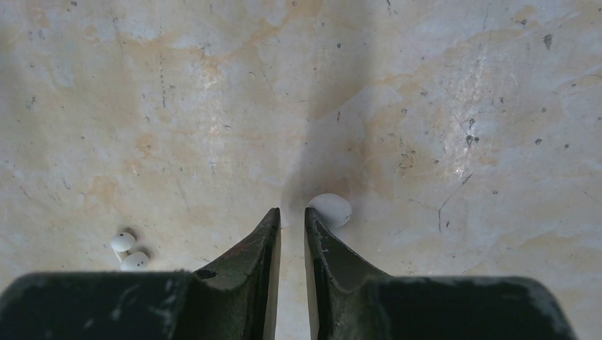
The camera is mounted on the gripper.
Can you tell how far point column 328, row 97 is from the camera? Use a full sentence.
The estimated depth of point column 328, row 97 from the camera is 133mm.
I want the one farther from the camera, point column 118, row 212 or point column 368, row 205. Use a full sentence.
Between point column 118, row 212 and point column 368, row 205, the object deeper in the scene is point column 118, row 212.
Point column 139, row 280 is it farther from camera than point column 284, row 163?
no
